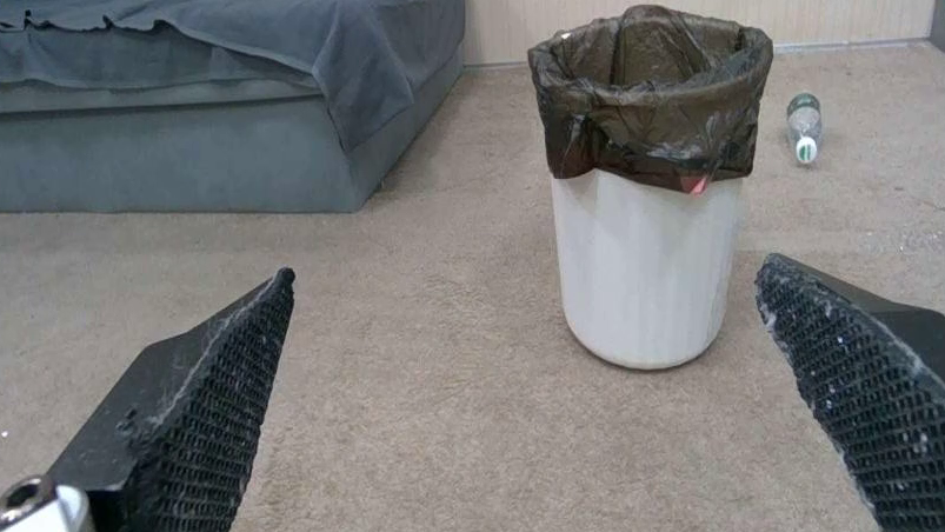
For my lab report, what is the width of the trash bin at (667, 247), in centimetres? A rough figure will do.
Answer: About 18 cm
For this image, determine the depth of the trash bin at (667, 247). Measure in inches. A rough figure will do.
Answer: About 21 in
